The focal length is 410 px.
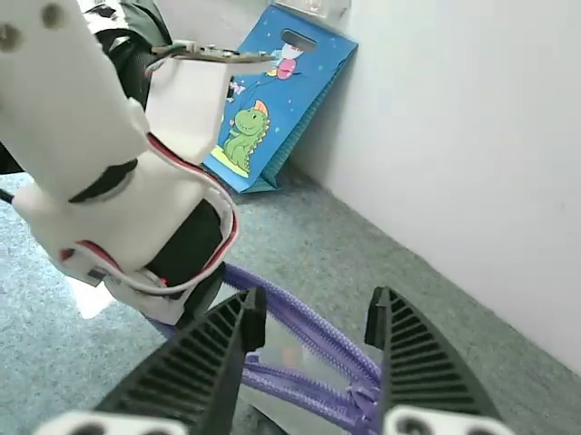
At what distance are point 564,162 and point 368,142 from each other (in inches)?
8.75

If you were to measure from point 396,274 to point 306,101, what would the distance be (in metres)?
0.248

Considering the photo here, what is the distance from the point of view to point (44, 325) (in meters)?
0.362

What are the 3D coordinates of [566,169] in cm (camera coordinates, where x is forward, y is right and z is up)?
(38.1, 25.9, 4.1)

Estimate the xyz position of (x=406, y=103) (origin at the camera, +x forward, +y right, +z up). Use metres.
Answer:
(0.483, 0.141, 0.128)

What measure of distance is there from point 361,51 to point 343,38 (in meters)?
0.030

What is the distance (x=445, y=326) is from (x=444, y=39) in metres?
0.296

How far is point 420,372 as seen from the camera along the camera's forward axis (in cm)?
8.7

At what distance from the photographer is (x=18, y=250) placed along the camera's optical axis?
429 mm

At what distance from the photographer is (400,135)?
501 millimetres

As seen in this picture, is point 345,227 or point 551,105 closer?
point 551,105

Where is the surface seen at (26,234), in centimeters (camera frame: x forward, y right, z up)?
(45.0, -28.0, -2.3)

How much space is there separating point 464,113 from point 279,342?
0.301 m

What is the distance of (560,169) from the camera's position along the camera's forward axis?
38.4 centimetres

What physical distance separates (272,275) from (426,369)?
36.7 centimetres

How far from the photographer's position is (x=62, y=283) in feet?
1.320

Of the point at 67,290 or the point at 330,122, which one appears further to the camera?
the point at 330,122

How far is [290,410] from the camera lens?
1.098 ft

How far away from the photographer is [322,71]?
52.7 centimetres

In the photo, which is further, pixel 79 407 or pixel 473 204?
pixel 473 204

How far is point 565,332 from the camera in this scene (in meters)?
0.422
